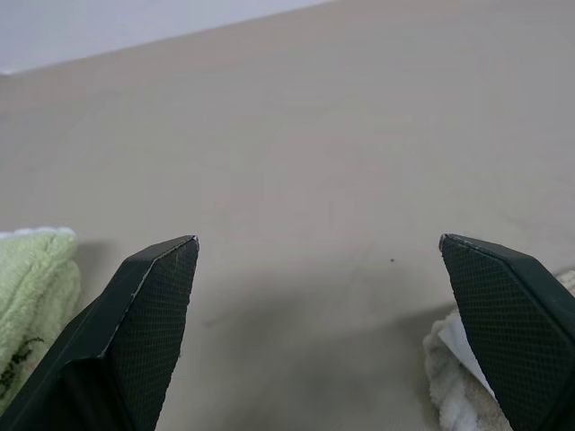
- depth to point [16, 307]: 14.7 centimetres
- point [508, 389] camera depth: 7.2 centimetres
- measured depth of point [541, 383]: 6.3 centimetres
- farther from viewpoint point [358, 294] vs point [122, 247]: Point [122, 247]
